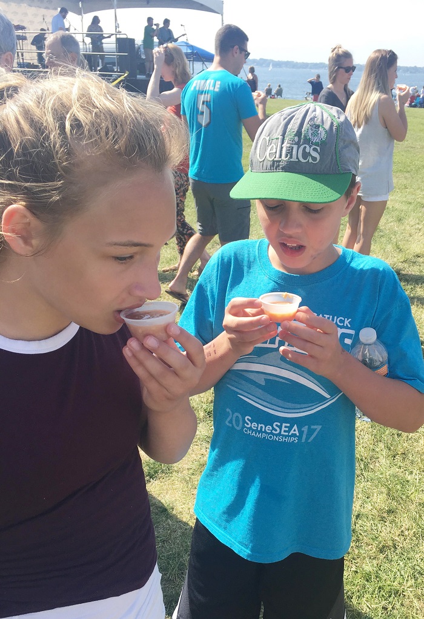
the point at (85, 303) camera range	1.05 meters
the gray and green baseball cap located at (301, 156) observed depth	1.29 meters
lens-to-small plastic sample cup located at (151, 319) distance	1.11 meters
the point at (137, 186) or the point at (299, 523) farther away	the point at (299, 523)
estimated depth of the plastic water bottle	1.27 meters
depth at the point at (231, 527)	1.32 meters
